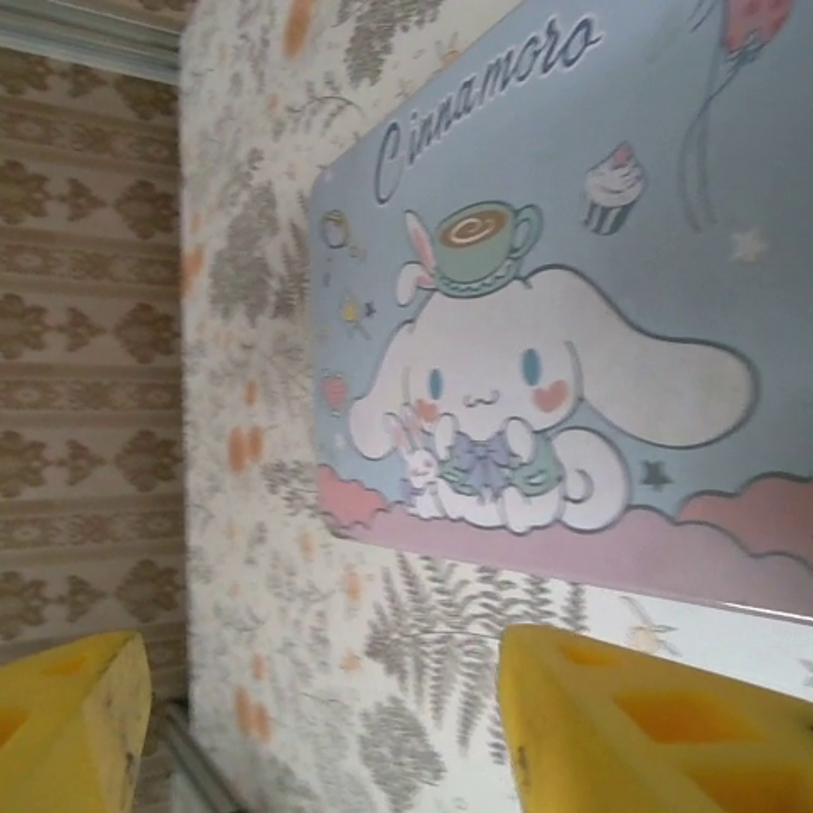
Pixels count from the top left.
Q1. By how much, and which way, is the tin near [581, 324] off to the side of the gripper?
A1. Right by 5.3 centimeters.

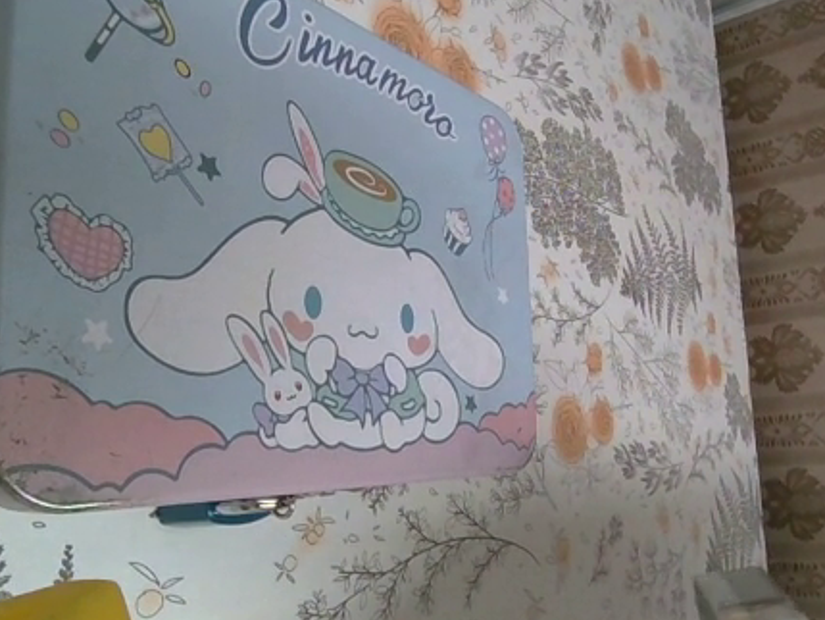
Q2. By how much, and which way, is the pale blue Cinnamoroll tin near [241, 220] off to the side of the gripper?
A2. Left by 5.6 centimeters.

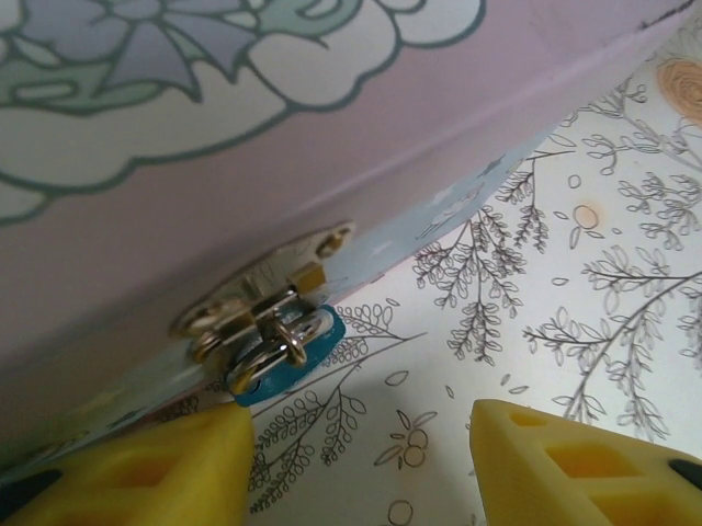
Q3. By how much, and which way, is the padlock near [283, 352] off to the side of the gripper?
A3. Left by 1.4 centimeters.

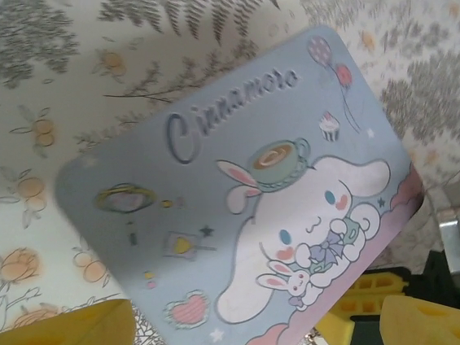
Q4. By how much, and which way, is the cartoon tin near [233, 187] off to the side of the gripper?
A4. Left by 1.1 centimeters.

